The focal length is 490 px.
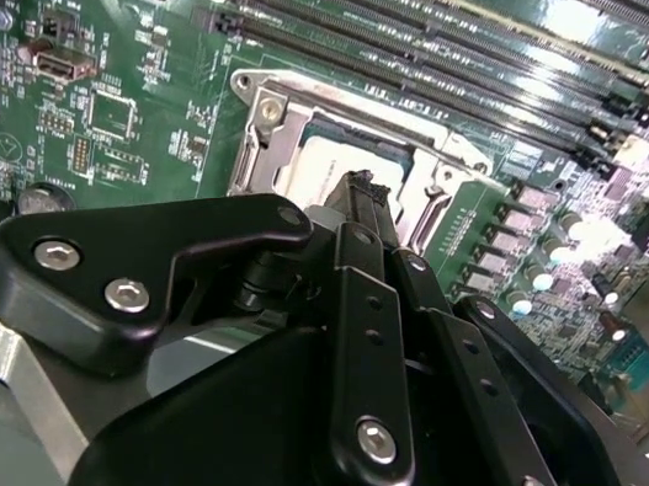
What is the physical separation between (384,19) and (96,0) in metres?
0.098

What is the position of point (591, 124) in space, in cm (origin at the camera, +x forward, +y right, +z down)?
(17.1, 9.5, -4.2)

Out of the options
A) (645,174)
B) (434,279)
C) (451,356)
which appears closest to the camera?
(451,356)

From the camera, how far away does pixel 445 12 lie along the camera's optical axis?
157mm

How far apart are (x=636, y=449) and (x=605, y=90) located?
123 mm

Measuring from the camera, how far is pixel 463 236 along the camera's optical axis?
0.201 m

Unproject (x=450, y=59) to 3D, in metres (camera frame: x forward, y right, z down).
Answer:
(0.164, 0.043, -0.062)

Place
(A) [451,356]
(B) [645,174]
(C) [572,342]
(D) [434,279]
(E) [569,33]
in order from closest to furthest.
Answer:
(A) [451,356] < (D) [434,279] < (E) [569,33] < (B) [645,174] < (C) [572,342]

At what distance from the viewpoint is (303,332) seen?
0.088m

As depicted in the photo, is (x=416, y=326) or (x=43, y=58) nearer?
(x=416, y=326)

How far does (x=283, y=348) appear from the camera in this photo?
0.270 feet

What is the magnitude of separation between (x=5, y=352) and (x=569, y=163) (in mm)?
185

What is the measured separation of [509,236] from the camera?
0.632 ft

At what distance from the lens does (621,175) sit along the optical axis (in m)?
0.165

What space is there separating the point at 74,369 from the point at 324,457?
0.038 metres

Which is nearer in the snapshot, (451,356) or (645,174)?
(451,356)

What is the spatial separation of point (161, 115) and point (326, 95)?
6.3 cm

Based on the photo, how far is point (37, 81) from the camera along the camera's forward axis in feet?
0.586

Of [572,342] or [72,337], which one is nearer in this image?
[72,337]

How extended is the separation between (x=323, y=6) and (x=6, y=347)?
0.135 metres

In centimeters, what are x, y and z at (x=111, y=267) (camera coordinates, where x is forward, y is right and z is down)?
(7.5, -3.3, 0.4)

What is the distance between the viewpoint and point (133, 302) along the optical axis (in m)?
0.071

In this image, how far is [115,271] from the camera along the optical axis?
75mm
